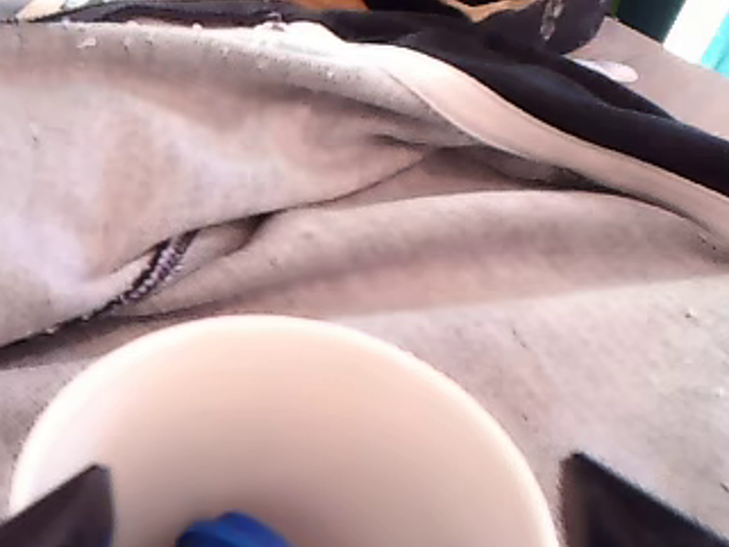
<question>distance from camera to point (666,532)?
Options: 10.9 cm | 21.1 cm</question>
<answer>10.9 cm</answer>
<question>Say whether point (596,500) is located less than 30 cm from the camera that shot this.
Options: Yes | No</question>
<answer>Yes</answer>
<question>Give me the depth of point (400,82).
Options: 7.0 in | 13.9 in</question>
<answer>13.9 in</answer>
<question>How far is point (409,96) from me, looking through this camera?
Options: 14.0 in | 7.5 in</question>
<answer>14.0 in</answer>
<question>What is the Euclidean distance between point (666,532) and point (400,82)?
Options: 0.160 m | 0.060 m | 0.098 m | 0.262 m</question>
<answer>0.262 m</answer>
